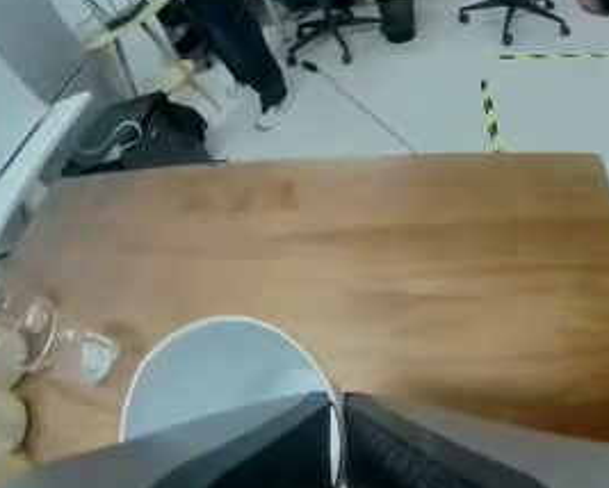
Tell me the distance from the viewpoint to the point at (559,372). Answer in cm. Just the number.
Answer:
23.9
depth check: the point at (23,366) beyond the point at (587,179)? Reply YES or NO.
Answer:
YES.
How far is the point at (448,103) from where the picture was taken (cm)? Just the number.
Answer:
140.5
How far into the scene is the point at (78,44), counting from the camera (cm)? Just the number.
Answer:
133.2
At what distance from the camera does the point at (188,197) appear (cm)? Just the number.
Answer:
49.5
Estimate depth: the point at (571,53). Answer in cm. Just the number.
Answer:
132.2
